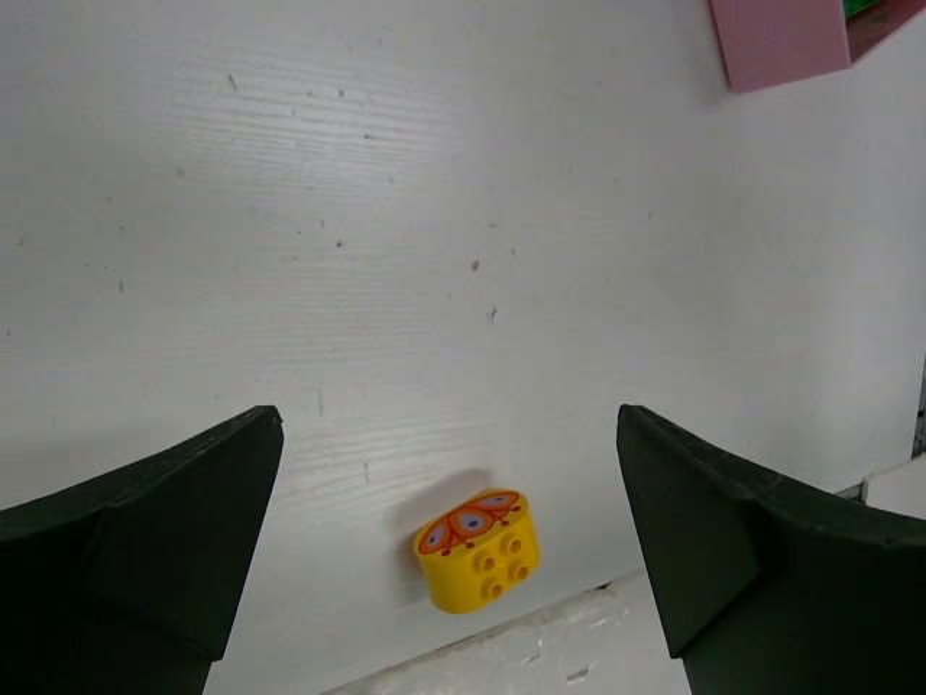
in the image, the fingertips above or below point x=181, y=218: below
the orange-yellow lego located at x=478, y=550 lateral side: right
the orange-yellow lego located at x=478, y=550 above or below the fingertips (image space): below
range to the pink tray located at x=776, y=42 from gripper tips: 13 inches
